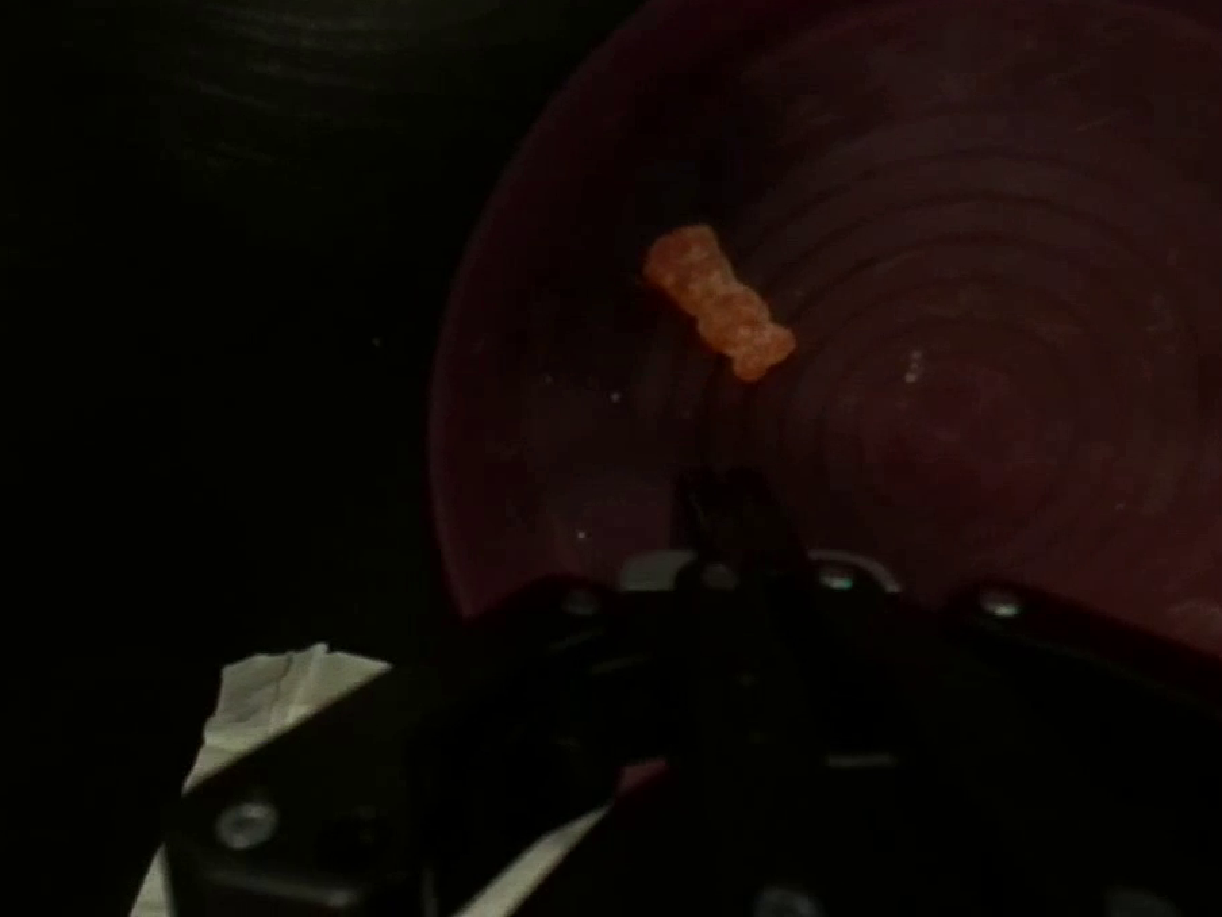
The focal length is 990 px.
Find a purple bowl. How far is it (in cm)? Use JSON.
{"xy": [1014, 215], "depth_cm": 17.1}
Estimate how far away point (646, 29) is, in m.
0.163
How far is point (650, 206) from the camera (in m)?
0.175
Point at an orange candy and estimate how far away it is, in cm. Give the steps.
Pixel: (721, 302)
Opposite edges: (663, 235), (770, 371)
Size in the image = sqrt((770 - 663)**2 + (371 - 235)**2) = 173 px
Physical size ~ 3.2 cm
Distance from the camera = focal length * physical size / size in the image = 990 * 3.2 / 173 = 18.3 cm
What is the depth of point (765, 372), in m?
0.183
